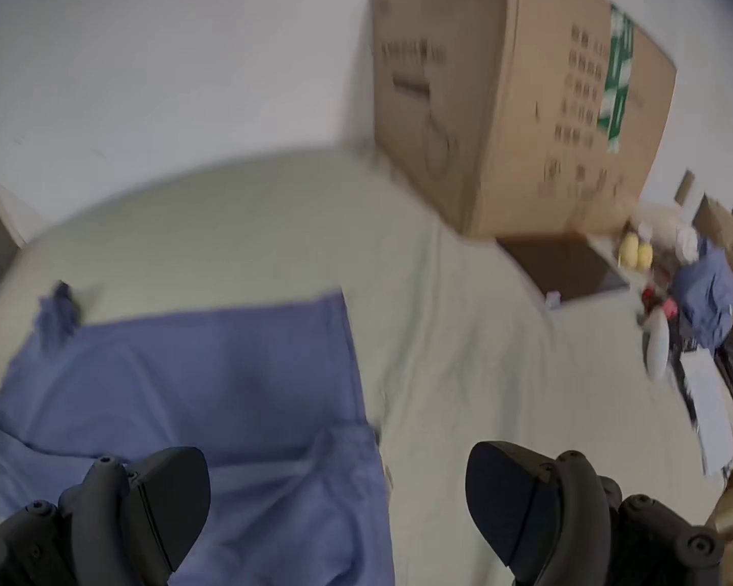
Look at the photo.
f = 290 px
[INFO] depth to the spot at <271, 461>: 23.3 cm.
[INFO] nearer item, the spot at <399, 329> vs the spot at <224, 69>: The spot at <399, 329>.
[INFO] greater camera distance (the spot at <245, 275>, the spot at <190, 193>): The spot at <190, 193>.
